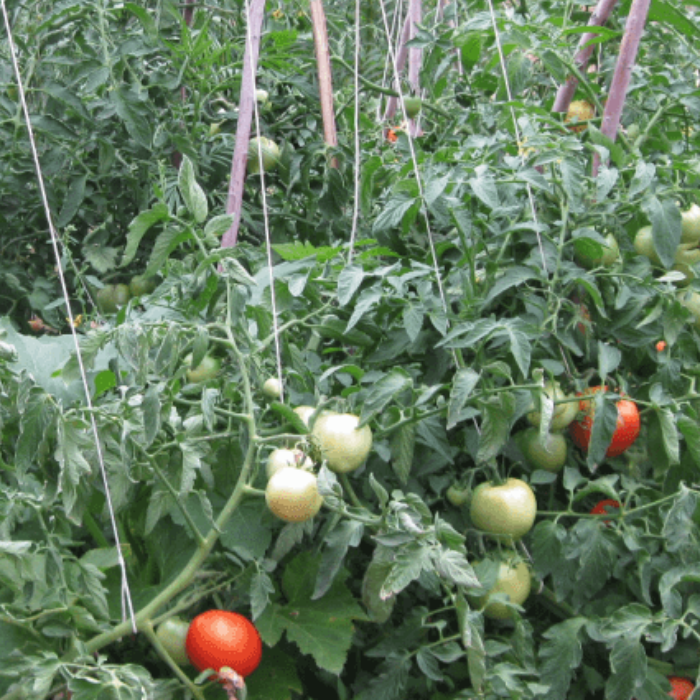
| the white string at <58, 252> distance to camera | 1.50 meters |
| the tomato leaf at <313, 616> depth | 1.38 meters |
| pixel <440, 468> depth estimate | 1.47 meters |
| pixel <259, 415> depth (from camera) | 1.39 meters |
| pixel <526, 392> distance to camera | 1.39 meters |
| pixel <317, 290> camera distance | 1.50 meters |
